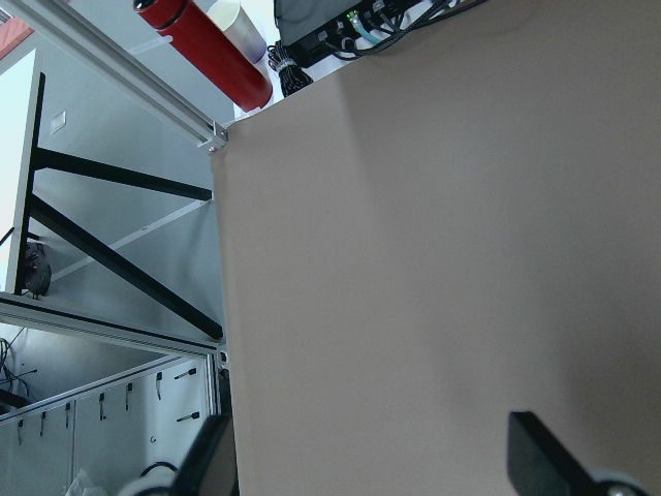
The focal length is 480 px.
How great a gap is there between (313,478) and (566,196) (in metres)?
0.360

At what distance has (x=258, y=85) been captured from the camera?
0.735 meters

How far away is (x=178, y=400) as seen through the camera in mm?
1556

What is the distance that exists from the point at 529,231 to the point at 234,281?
34.6 centimetres

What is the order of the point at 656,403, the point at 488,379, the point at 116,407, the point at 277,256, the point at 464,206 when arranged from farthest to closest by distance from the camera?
the point at 116,407 → the point at 277,256 → the point at 464,206 → the point at 488,379 → the point at 656,403

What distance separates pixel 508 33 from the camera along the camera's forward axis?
0.523 meters

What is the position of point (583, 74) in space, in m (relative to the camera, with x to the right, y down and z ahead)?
(0.250, -0.174, 0.475)

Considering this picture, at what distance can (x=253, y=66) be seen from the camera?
2.387 feet

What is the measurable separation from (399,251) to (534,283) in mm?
138

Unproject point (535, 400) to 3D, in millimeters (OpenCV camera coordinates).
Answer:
(169, 124, 398)

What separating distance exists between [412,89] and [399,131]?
0.054m

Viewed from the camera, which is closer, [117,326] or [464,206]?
[464,206]

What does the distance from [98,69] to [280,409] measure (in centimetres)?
41.1

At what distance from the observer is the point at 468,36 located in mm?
545

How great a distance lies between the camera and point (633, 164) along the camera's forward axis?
42.9 centimetres

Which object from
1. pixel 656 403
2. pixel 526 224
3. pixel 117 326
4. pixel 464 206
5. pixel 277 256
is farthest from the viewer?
pixel 117 326

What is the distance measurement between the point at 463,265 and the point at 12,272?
3.109ft

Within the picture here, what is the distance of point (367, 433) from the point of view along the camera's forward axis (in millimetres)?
455

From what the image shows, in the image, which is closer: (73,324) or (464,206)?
(464,206)

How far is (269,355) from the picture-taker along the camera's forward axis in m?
0.540

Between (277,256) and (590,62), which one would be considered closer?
(590,62)

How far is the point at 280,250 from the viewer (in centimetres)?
58.4

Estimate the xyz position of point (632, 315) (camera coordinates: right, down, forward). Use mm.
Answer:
(243, 53, 387)
